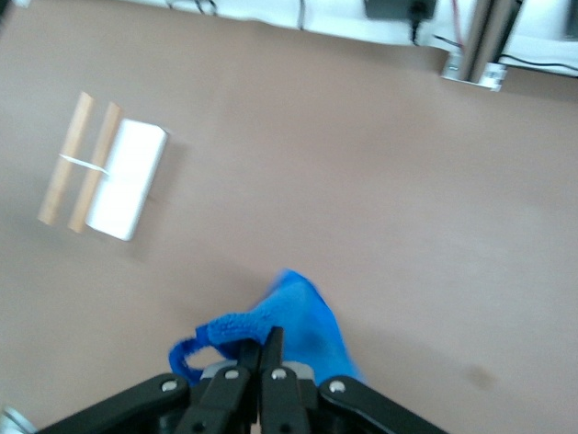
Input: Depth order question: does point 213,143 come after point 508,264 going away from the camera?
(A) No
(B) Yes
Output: (B)
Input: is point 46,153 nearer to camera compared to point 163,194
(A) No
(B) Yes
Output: (A)
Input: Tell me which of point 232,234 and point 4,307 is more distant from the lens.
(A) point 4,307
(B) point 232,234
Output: (A)
